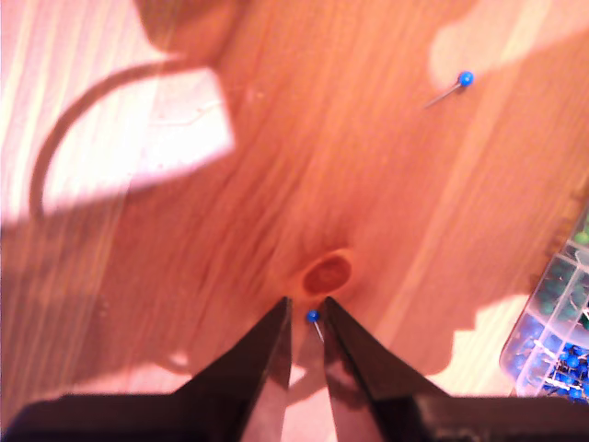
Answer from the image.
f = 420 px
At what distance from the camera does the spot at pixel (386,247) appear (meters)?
0.129
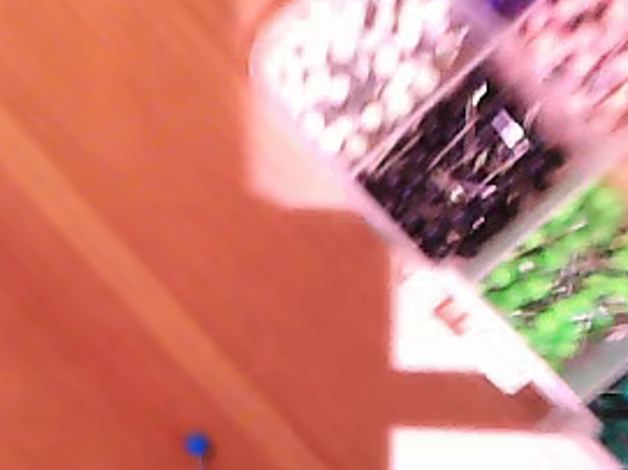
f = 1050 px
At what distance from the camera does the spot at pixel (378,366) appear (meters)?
0.186
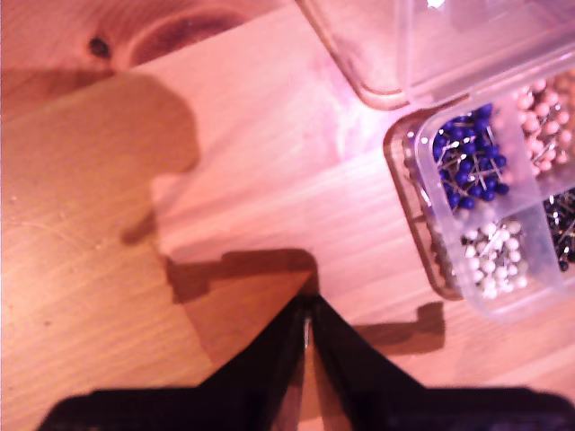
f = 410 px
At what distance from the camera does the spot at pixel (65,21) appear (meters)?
0.109
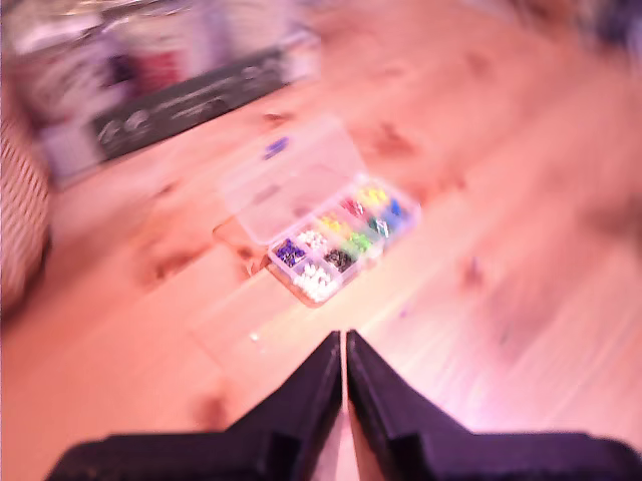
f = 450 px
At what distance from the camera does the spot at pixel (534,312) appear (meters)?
0.343
